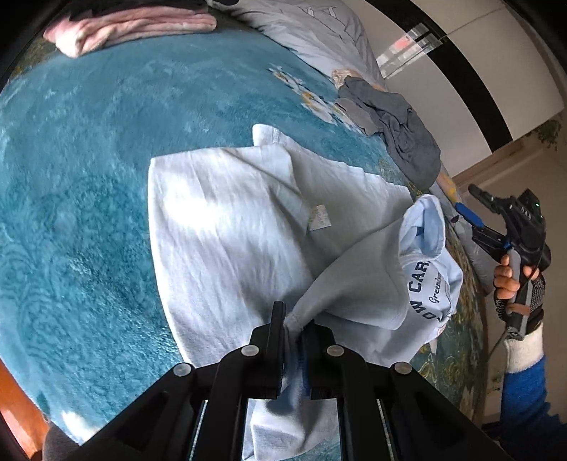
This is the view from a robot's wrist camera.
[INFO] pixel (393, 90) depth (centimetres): 130
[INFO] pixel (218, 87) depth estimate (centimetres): 21
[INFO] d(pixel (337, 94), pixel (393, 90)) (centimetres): 134
